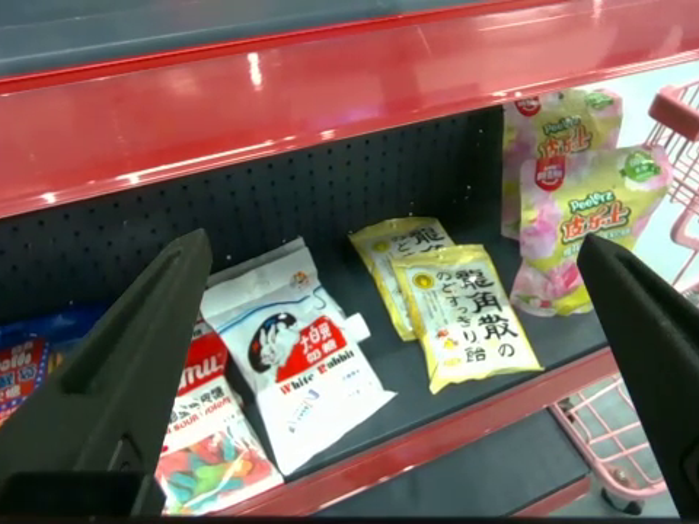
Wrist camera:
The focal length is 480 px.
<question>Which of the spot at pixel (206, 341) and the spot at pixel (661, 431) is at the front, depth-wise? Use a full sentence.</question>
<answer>Out of the spot at pixel (206, 341) and the spot at pixel (661, 431), closest to the camera is the spot at pixel (661, 431).</answer>
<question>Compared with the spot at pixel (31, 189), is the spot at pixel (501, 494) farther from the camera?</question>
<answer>yes</answer>
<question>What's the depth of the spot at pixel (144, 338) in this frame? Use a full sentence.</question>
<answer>Along the camera's viewing axis, the spot at pixel (144, 338) is 9.5 centimeters out.</answer>
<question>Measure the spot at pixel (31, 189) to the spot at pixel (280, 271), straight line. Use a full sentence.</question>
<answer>The segment joining the spot at pixel (31, 189) and the spot at pixel (280, 271) has a length of 40.3 centimeters.</answer>
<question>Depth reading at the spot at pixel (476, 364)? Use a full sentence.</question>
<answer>The spot at pixel (476, 364) is at a depth of 52.0 centimeters.</answer>
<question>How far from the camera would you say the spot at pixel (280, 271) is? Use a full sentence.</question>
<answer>The estimated depth of the spot at pixel (280, 271) from the camera is 56.5 centimeters.</answer>
